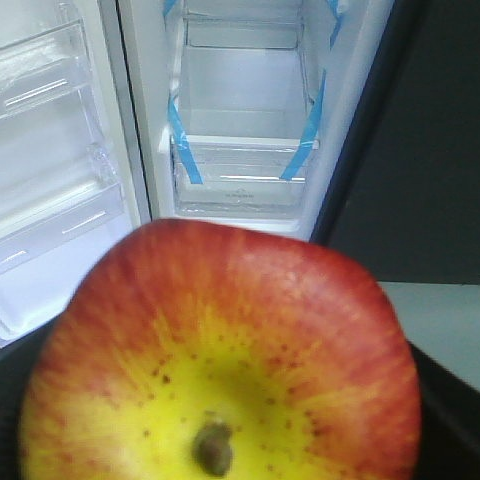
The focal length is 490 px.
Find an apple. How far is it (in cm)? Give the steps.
Location: (222, 351)
Edges: (43, 349), (409, 349)
Apparent span = 409 - 43 = 366 px
Physical span: about 6.4 cm
Distance from the camera = focal length * physical span / apparent span = 490 * 6.4 / 366 = 8.6 cm
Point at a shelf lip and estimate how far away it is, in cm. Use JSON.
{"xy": [243, 141], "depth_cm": 96.7}
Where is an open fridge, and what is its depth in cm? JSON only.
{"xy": [243, 90], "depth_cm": 125.1}
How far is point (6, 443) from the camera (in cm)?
7.8
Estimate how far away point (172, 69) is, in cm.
99.8
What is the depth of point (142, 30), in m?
0.706
